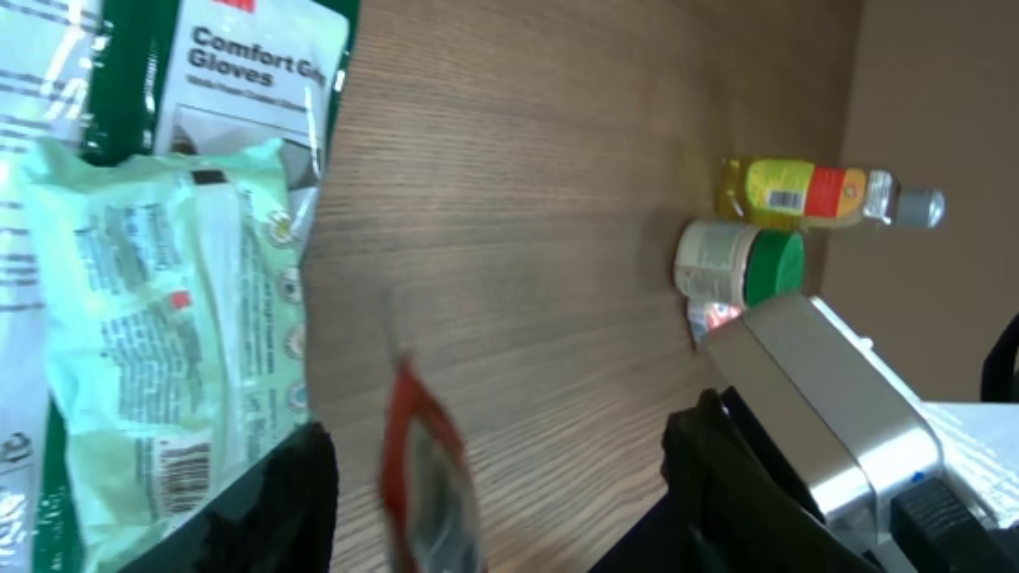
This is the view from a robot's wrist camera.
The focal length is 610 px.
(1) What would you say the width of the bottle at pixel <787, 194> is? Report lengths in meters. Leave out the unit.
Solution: 0.048
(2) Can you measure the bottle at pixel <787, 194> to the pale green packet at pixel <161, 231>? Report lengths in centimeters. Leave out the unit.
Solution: 47.0
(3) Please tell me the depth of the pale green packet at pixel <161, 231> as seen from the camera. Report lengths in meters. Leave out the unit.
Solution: 0.164
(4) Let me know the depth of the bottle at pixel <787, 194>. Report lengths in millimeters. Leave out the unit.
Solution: 499
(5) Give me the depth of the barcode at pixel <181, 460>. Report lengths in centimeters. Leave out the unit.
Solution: 17.7
